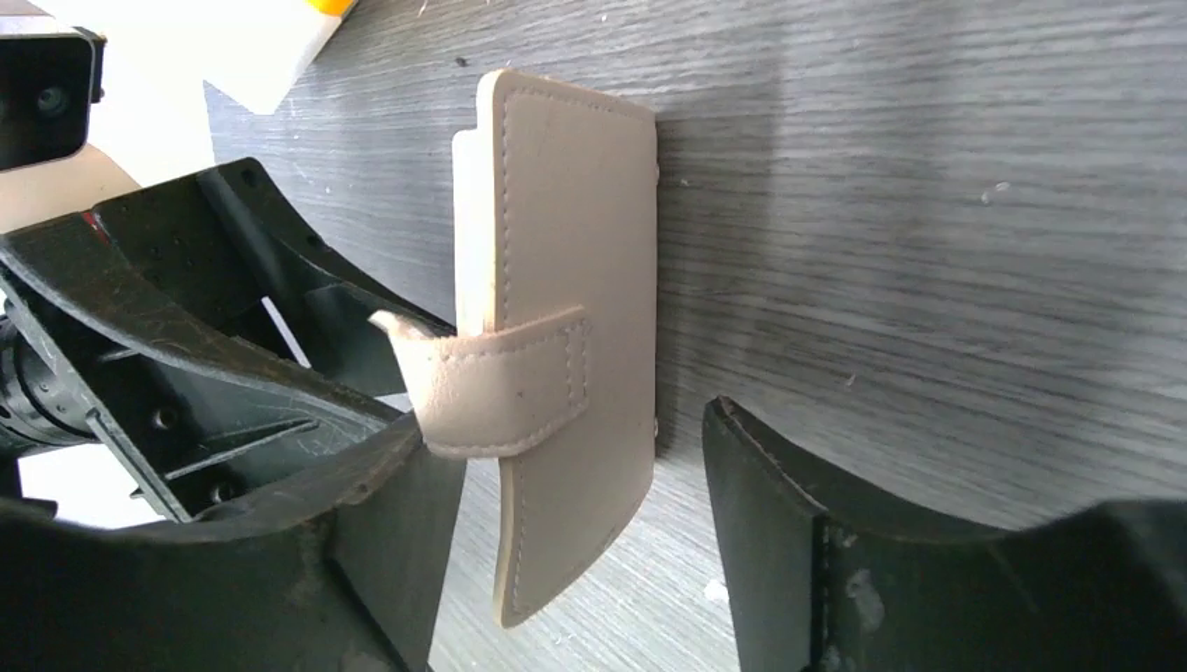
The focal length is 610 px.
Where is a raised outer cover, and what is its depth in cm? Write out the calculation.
Location: (573, 224)
Endpoints: (513, 626), (516, 70)
Span in the image = sqrt((516 - 513)**2 + (626 - 70)**2) = 556 px
True span ~ 11.4 cm
Distance = focal length * true span / span in the image = 610 * 11.4 / 556 = 12.5 cm
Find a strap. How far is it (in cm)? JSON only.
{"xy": [489, 385], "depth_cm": 11.0}
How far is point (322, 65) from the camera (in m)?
0.325
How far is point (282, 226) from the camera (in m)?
0.220
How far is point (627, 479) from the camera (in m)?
0.174
